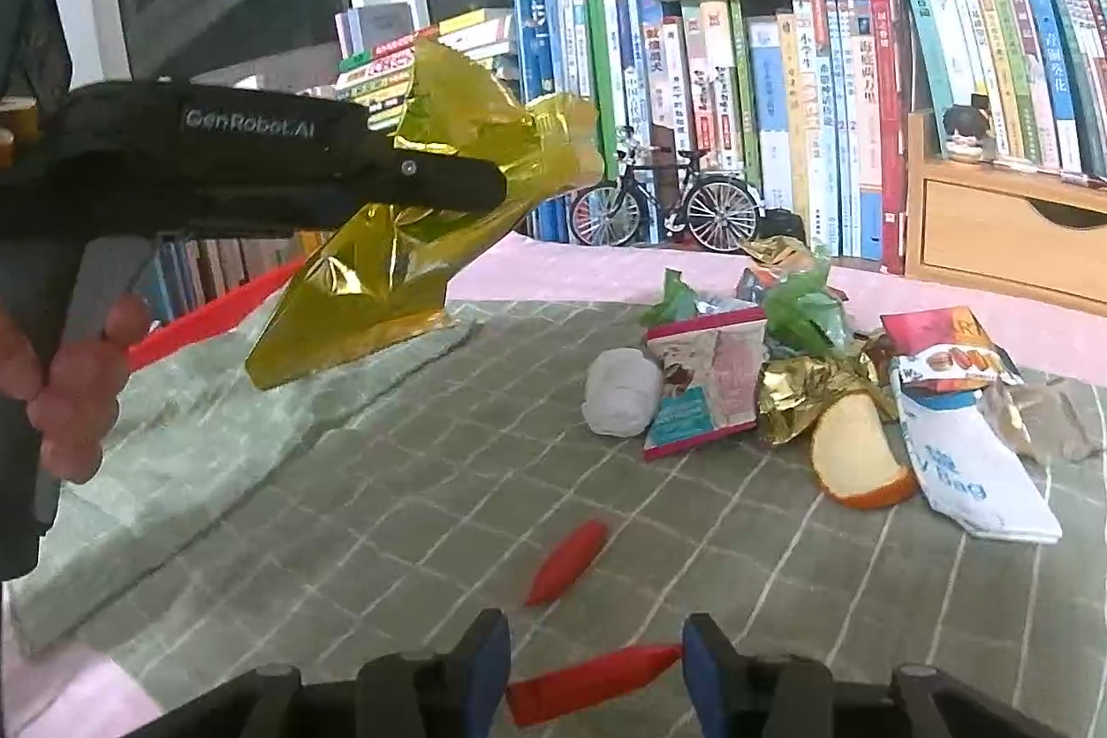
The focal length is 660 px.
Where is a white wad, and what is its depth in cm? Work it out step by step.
Pixel: (623, 391)
Endpoints: (617, 438), (629, 347)
Size in the image = √((629 - 617)² + (438 - 347)²) = 92 px
Real size ≈ 4.2 cm
Distance from the camera = focal length × real size / size in the image = 660 × 4.2 / 92 = 30.1 cm
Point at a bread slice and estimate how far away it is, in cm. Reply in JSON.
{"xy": [860, 458], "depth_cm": 23.4}
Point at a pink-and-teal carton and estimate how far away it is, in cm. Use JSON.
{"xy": [705, 387], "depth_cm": 26.9}
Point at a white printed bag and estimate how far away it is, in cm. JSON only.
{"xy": [974, 462], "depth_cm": 22.5}
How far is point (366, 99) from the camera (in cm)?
61.4
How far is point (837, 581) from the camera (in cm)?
20.4
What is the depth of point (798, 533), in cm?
22.6
